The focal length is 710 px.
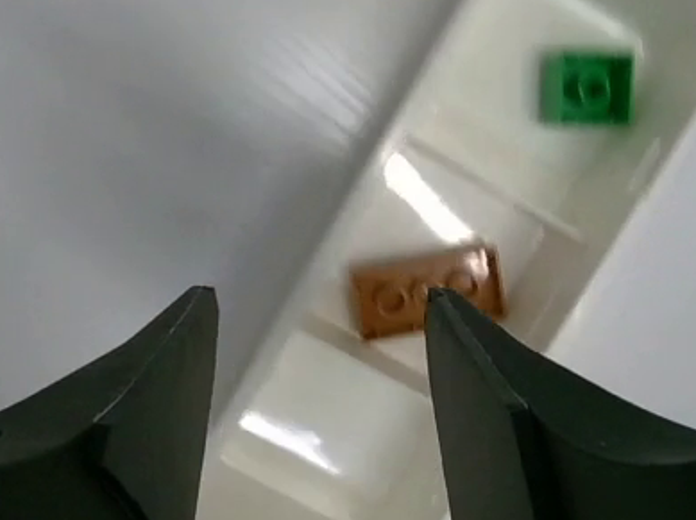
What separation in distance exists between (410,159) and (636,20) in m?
0.111

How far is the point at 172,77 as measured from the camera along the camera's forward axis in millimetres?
293

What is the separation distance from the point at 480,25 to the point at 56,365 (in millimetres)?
238

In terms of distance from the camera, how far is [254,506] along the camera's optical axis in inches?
12.08

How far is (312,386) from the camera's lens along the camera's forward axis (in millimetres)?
317

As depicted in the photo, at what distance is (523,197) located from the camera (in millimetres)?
310

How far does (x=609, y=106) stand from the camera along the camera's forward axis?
290 millimetres

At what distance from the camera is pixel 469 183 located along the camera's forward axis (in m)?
0.308

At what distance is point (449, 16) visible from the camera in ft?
0.972

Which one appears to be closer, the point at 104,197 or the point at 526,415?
the point at 526,415

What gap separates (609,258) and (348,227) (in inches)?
4.24

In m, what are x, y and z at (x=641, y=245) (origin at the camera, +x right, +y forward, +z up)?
(0.133, 0.322, 0.007)

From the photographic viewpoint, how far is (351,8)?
0.293 m

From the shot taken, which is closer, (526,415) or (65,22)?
(526,415)

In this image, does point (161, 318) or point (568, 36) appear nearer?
point (161, 318)

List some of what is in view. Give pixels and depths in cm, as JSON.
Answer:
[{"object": "tray", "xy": [686, 2], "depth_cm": 25.8}]

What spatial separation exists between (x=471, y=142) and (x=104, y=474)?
0.254m

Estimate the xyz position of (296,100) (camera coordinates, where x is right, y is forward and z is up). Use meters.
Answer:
(-0.022, 0.299, 0.069)
